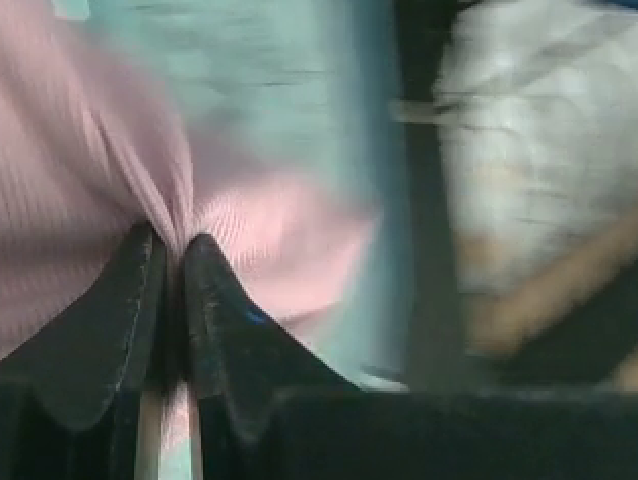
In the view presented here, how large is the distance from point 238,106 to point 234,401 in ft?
0.683

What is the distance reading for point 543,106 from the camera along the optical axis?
0.360m

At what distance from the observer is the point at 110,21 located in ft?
0.755

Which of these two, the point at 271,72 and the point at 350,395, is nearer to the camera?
the point at 350,395

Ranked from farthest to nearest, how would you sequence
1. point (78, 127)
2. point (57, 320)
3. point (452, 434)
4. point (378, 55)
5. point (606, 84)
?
1. point (606, 84)
2. point (378, 55)
3. point (78, 127)
4. point (57, 320)
5. point (452, 434)

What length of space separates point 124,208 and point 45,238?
0.57 inches

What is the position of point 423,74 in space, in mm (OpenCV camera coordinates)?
(33, -53, 257)

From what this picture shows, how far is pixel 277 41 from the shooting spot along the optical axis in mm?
275

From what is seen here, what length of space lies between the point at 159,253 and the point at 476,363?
0.193 meters

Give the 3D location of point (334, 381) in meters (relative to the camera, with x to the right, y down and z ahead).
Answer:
(0.001, 0.014, 0.085)

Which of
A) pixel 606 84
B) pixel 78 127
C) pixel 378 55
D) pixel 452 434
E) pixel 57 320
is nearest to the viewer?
pixel 452 434

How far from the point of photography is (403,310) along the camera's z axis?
0.317 metres

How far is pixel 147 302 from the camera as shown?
0.105 metres

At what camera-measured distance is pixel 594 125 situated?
385 mm

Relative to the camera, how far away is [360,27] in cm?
27.0

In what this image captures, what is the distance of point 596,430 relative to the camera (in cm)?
3.6

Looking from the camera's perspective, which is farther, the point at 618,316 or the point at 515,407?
the point at 618,316

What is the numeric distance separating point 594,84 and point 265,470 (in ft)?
1.193

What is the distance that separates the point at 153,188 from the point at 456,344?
0.192 metres

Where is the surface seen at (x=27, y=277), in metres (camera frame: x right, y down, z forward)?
(-0.050, 0.007, 0.134)

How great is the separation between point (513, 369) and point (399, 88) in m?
0.156

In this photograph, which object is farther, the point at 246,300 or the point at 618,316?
the point at 618,316

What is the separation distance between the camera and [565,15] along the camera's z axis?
34.9cm
